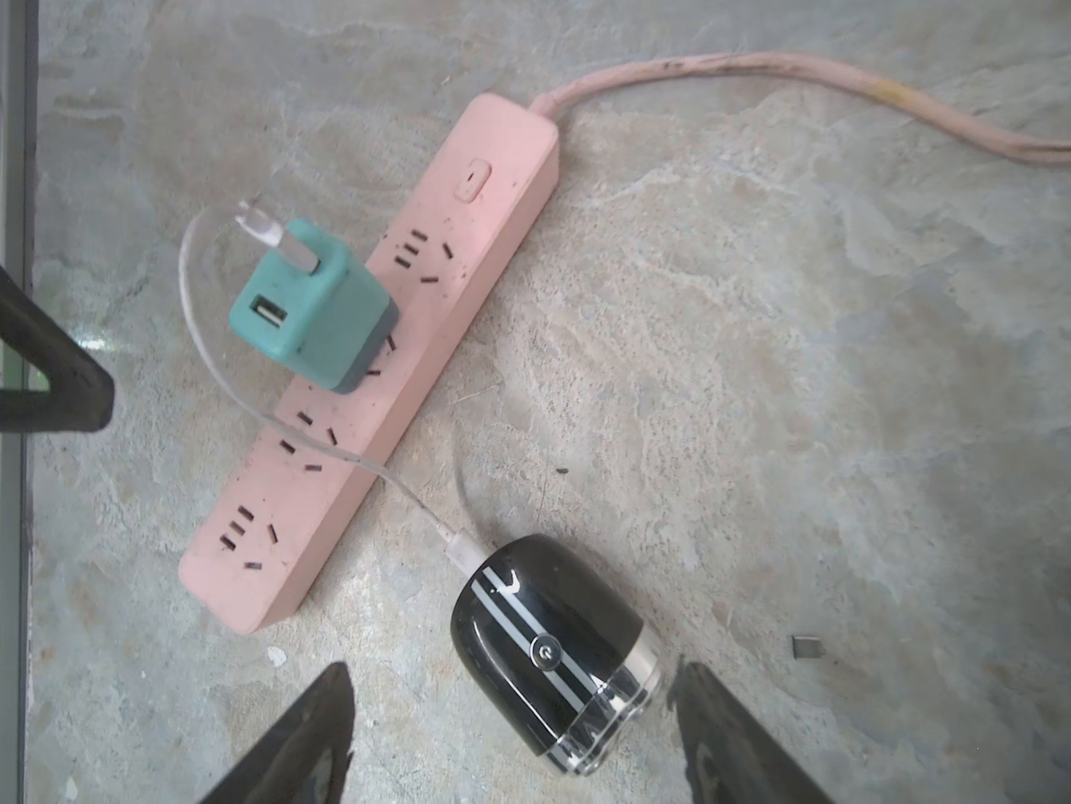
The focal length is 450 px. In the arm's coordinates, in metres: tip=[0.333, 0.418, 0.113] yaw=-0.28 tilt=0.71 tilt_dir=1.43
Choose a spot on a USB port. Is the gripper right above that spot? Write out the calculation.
USB port: pixel (261, 305)
Going straight down, the gripper lands at: (532, 635)
Gap right in the image: about -0.085 m
Gap up in the image: about 0.095 m
Image right, in the arm's axes = (cos(yaw), sin(yaw)) = (cos(-0.28), sin(-0.28)) = (0.961, -0.276)
Image up, in the arm's axes = (-sin(yaw), cos(yaw)) = (0.276, 0.961)
Move = gap right * image right + gap up * image up = -0.085 * (0.961, -0.276) + 0.095 * (0.276, 0.961) = (-0.055, 0.115) m
Goal = tip + move = (0.333, 0.418) + (-0.055, 0.115) = (0.278, 0.533) m
Length of the move = sqrt((-0.055)^2 + 0.115^2) = 0.127 m
Lined up (within 0.02 m)? 0.127 >= 0.02, so no
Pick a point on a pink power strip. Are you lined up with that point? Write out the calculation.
Pink power strip: pixel (288, 504)
Going straight down, the gripper lands at: (532, 635)
Gap right in the image: about -0.098 m
Gap up in the image: about 0.040 m
Image right, in the arm's axes = (cos(yaw), sin(yaw)) = (cos(-0.28), sin(-0.28)) = (0.961, -0.276)
Image up, in the arm's axes = (-sin(yaw), cos(yaw)) = (0.276, 0.961)
Move = gap right * image right + gap up * image up = -0.098 * (0.961, -0.276) + 0.040 * (0.276, 0.961) = (-0.083, 0.065) m
Goal = tip + move = (0.333, 0.418) + (-0.083, 0.065) = (0.250, 0.483) m
Length of the move = sqrt((-0.083)^2 + 0.065^2) = 0.105 m
Lined up (within 0.02 m)? 0.105 >= 0.02, so no
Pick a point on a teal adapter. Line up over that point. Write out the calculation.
Teal adapter: pixel (319, 319)
Going straight down, the gripper lands at: (532, 635)
Gap right in the image: about -0.067 m
Gap up in the image: about 0.093 m
Image right, in the arm's axes = (cos(yaw), sin(yaw)) = (cos(-0.28), sin(-0.28)) = (0.961, -0.276)
Image up, in the arm's axes = (-sin(yaw), cos(yaw)) = (0.276, 0.961)
Move = gap right * image right + gap up * image up = -0.067 * (0.961, -0.276) + 0.093 * (0.276, 0.961) = (-0.039, 0.108) m
Goal = tip + move = (0.333, 0.418) + (-0.039, 0.108) = (0.294, 0.526) m
Length of the move = sqrt((-0.039)^2 + 0.108^2) = 0.115 m
Lined up to begin with (within 0.02 m)? 0.115 >= 0.02, so no
